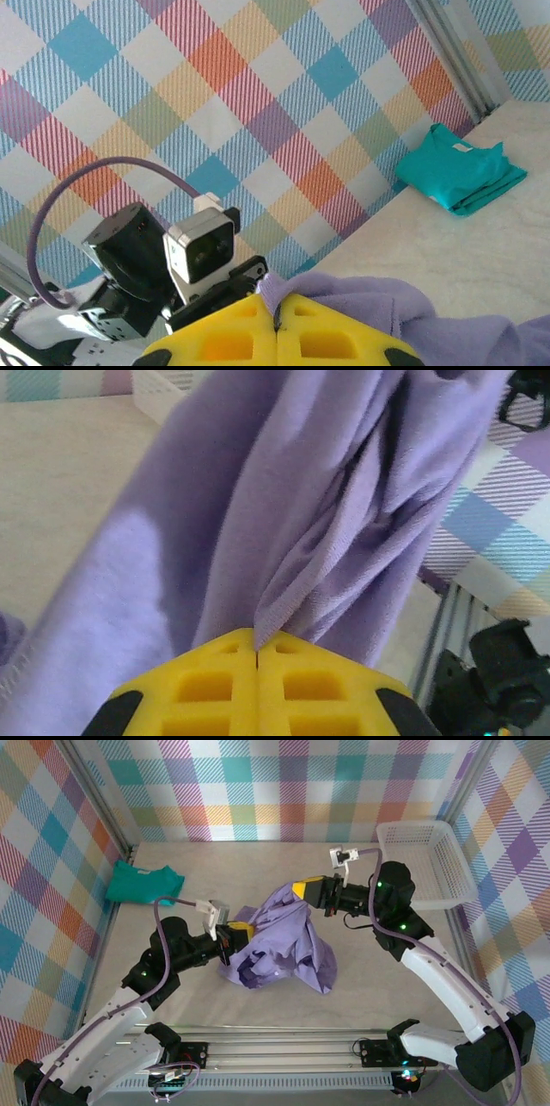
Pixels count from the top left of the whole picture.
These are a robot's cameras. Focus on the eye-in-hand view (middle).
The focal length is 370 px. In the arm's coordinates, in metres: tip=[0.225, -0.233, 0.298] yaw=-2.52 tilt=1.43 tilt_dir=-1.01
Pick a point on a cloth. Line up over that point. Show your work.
Cloth: pixel (335, 471)
Spot straight below the gripper: (257, 650)
Error right in the picture ~ 0.003 m
Error up in the picture ~ 0.023 m
Picture right, in the arm's axes = (cos(yaw), sin(yaw)) = (cos(-2.52), sin(-2.52)) = (-0.813, -0.582)
Picture up, in the arm's axes = (-sin(yaw), cos(yaw)) = (0.582, -0.813)
Move = error right * picture right + error up * picture up = 0.003 * (-0.813, -0.582) + 0.023 * (0.582, -0.813) = (0.011, -0.020) m
Target = tip + move = (0.225, -0.233) + (0.011, -0.020) = (0.236, -0.253) m
Distance to move = sqrt(0.011**2 + (-0.020)**2) = 0.023 m
Lined up before the move (within 0.02 m)? 0.023 >= 0.02, so no
